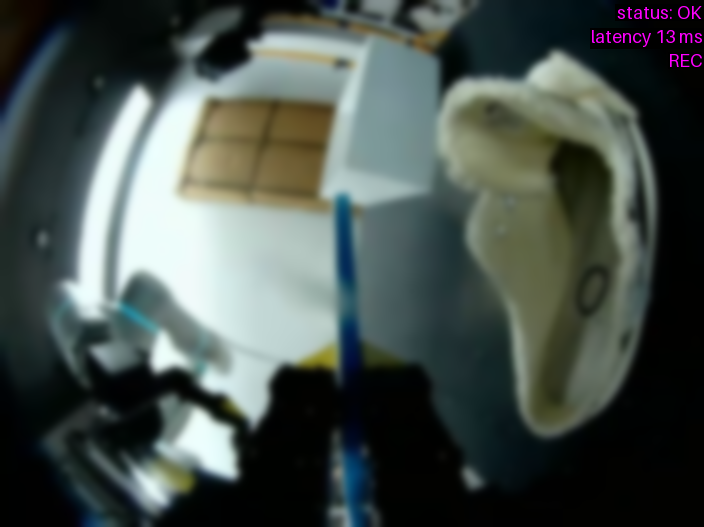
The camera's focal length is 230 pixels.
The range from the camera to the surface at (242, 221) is 4.6 ft.
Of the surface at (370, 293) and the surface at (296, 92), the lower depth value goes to the surface at (370, 293).
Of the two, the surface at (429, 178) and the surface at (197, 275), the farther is the surface at (197, 275).
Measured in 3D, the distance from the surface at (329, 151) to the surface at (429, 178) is 1.3 ft.
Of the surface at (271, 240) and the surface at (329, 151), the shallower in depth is the surface at (329, 151).
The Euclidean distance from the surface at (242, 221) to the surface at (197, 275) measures 1.6 ft.
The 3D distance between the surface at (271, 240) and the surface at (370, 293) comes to 3.6 ft.
